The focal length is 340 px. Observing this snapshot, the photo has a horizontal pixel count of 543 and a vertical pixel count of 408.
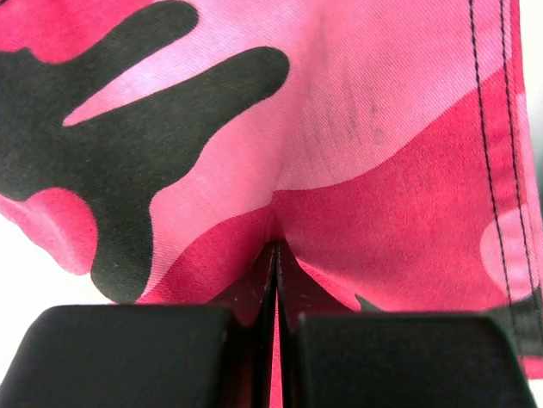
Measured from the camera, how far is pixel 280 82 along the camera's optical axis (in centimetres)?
12.2

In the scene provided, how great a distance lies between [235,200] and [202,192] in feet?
0.04

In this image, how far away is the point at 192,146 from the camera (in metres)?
0.13

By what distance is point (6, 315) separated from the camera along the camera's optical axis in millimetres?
156

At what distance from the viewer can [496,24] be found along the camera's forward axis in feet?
0.36

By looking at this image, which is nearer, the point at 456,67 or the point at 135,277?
the point at 456,67

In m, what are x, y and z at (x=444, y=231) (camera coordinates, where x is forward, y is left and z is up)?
(0.133, -0.069, -0.011)

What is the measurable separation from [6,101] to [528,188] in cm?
20.1

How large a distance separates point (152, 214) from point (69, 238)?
0.04m

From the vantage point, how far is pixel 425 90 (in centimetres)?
12.0

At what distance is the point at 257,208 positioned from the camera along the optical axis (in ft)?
0.45

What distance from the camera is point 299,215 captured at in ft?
0.46

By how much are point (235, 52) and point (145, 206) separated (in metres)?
0.07

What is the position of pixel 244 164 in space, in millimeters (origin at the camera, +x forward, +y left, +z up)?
(131, 10, 15)

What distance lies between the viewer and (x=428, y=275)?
0.14 metres

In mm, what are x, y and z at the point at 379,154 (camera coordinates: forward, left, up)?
(128, -41, 19)

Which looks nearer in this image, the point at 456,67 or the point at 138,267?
the point at 456,67

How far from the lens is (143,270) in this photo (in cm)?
14.3

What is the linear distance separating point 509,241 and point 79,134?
0.17 metres

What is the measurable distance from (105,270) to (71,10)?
0.10 metres

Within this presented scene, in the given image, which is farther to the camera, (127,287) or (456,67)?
(127,287)
